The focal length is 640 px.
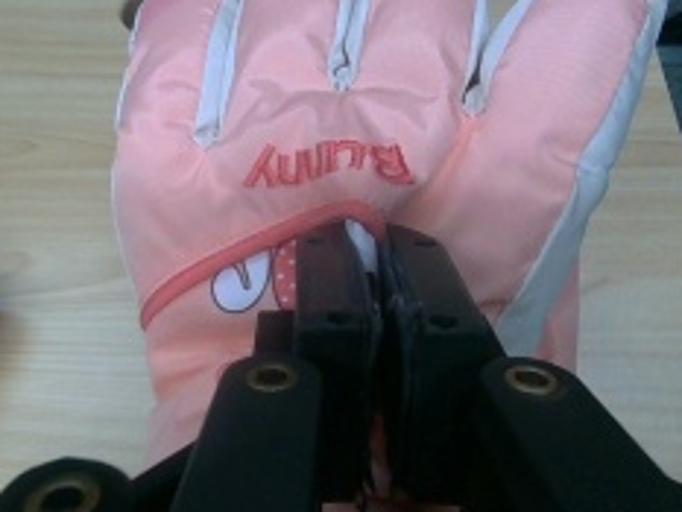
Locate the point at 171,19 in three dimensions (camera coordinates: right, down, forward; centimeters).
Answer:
(-3.8, -5.4, 14.1)

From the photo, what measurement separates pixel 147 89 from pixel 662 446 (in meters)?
0.195

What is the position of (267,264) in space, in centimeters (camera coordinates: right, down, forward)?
(-1.3, 0.1, 11.0)

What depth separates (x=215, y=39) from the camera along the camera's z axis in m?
0.134

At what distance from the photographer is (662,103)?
29.4 cm

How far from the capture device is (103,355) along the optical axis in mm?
236

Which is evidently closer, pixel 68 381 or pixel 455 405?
pixel 455 405

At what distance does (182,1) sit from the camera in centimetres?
14.3

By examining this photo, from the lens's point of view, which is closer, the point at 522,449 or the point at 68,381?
the point at 522,449

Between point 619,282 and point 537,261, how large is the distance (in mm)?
148

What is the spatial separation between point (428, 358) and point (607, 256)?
201 mm

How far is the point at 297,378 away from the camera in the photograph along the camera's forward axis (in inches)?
2.78

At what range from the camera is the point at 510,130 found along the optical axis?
112 mm

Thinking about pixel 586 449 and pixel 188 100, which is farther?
pixel 188 100

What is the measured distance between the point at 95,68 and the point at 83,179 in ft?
0.245

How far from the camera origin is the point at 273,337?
0.287 ft

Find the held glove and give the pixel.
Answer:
(370, 89)

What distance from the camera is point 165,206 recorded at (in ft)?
0.381
